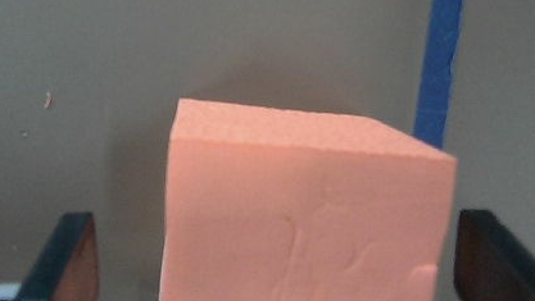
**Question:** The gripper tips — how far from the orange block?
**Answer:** About 0.037 m.

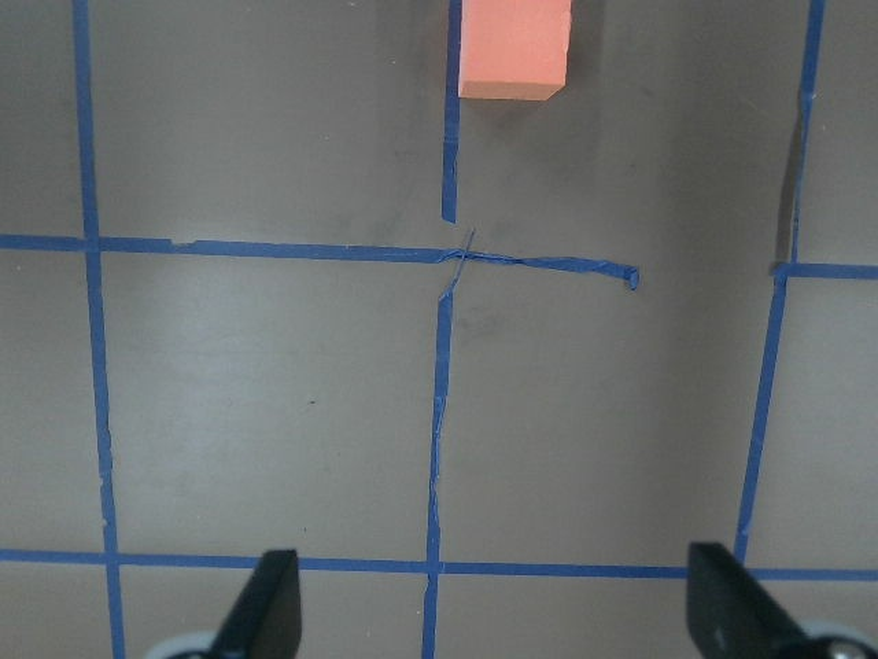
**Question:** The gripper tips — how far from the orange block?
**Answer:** About 0.299 m.

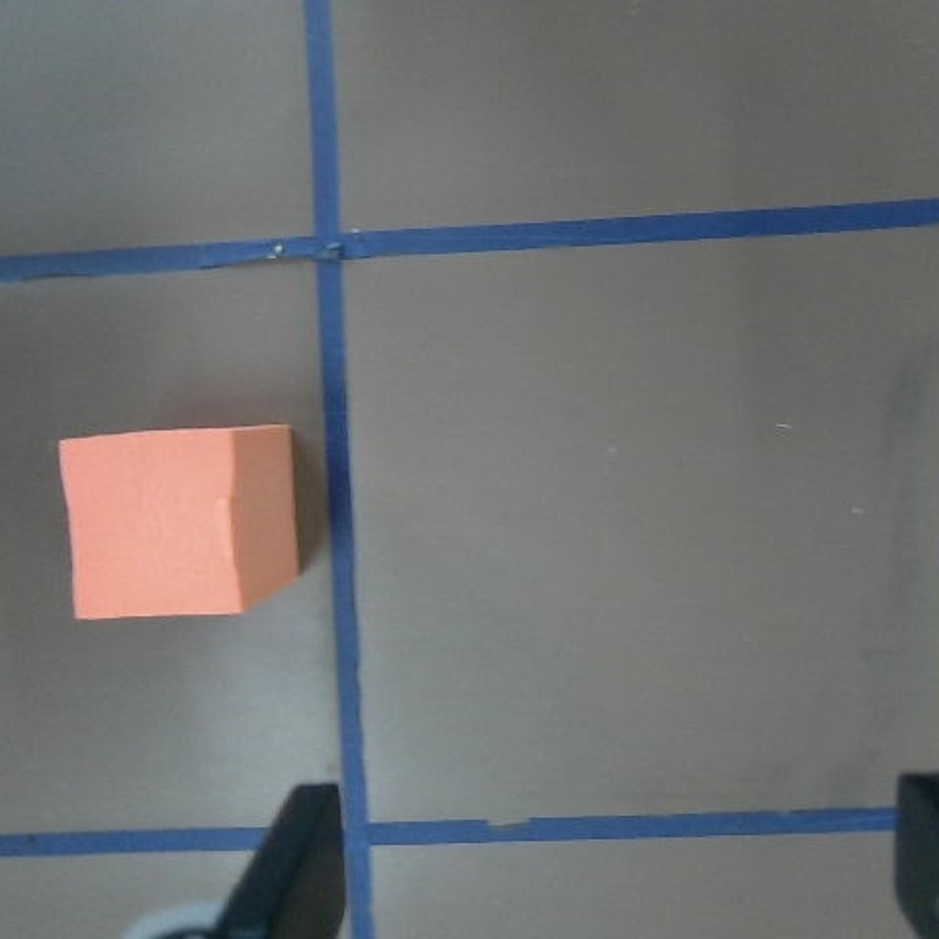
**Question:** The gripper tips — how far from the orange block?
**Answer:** About 0.201 m.

